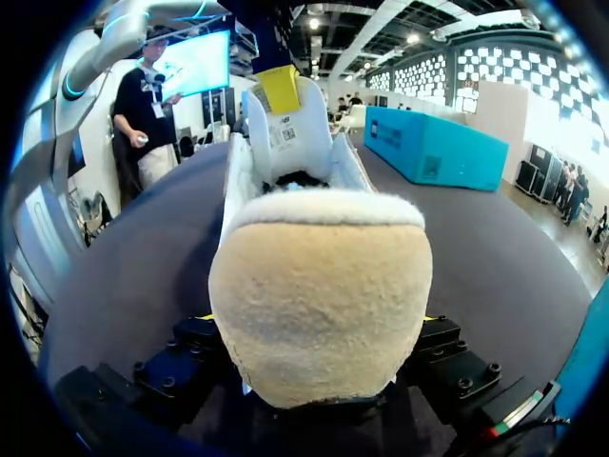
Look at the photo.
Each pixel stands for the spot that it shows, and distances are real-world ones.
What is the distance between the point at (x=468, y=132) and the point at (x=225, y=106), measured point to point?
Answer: 201.1 inches
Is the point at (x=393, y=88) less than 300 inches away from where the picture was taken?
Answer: yes
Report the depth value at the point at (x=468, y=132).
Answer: 11.1 inches
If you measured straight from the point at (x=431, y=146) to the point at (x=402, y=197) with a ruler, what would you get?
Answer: 5.0 inches
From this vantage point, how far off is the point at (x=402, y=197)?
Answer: 12.0 inches
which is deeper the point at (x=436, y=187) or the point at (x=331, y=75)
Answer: the point at (x=331, y=75)
